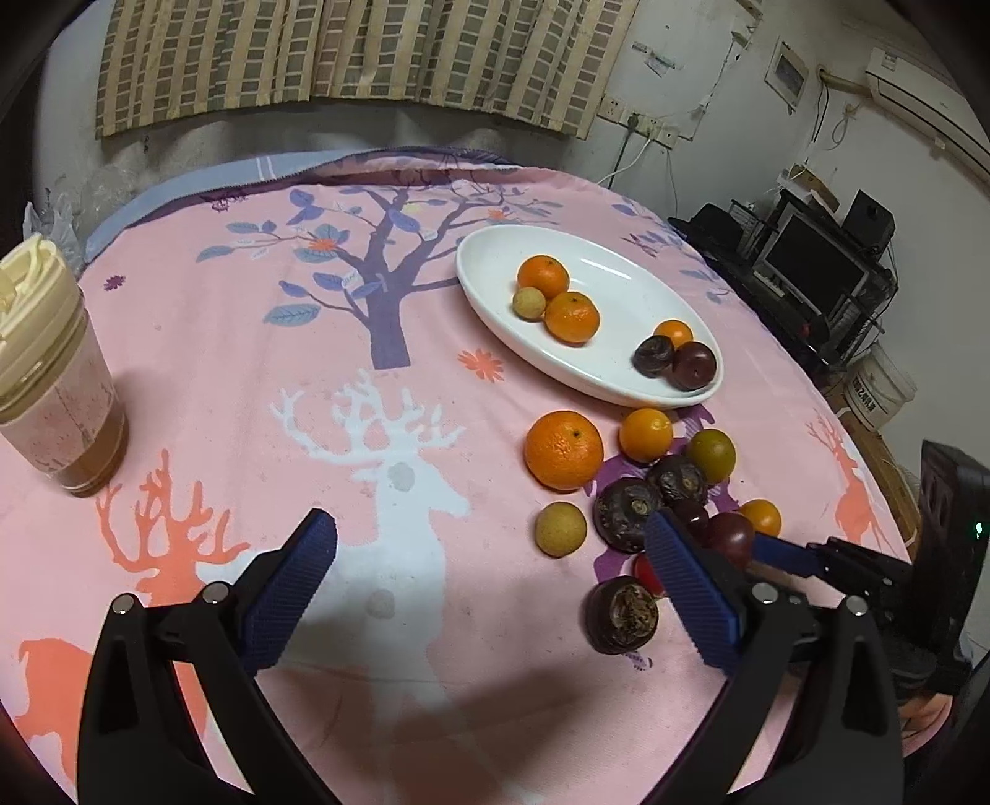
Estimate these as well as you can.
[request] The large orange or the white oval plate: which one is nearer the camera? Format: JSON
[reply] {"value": "large orange"}
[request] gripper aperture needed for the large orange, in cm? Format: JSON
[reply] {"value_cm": 4.3}
